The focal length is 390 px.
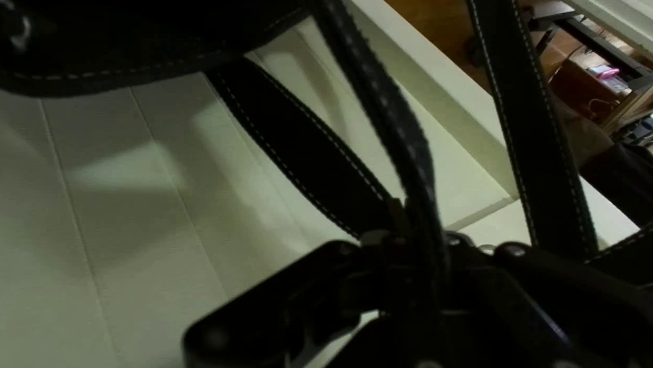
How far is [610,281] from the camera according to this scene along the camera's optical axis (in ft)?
0.34

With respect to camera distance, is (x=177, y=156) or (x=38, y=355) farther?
(x=177, y=156)

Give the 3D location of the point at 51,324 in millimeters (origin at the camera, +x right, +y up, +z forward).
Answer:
(-195, -100, 277)

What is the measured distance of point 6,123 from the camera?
36.4cm

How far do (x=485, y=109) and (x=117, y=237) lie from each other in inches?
17.69

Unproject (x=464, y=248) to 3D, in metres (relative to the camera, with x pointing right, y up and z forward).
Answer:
(0.044, -0.021, 0.122)

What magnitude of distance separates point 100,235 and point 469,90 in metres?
0.47

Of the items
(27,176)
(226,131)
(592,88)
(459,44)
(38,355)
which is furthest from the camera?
(592,88)

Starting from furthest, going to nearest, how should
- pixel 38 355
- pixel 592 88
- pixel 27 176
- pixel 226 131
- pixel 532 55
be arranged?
pixel 592 88
pixel 226 131
pixel 27 176
pixel 38 355
pixel 532 55

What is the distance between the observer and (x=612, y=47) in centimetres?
221.4

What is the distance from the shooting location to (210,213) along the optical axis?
1.178ft

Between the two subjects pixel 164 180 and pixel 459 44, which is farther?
pixel 459 44

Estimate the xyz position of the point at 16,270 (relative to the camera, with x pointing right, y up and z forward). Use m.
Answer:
(-0.232, -0.064, 0.292)

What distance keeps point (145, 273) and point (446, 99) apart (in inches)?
16.36

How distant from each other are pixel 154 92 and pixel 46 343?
0.27m

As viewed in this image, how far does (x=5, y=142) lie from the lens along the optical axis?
1.157ft

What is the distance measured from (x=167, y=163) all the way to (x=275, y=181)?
0.11 m

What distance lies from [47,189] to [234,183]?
15.7 cm

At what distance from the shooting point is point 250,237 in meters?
0.35

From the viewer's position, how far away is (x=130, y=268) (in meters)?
0.31

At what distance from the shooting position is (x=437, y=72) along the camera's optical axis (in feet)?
1.80

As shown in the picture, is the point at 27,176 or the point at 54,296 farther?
the point at 27,176

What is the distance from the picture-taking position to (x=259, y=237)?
35.5 centimetres
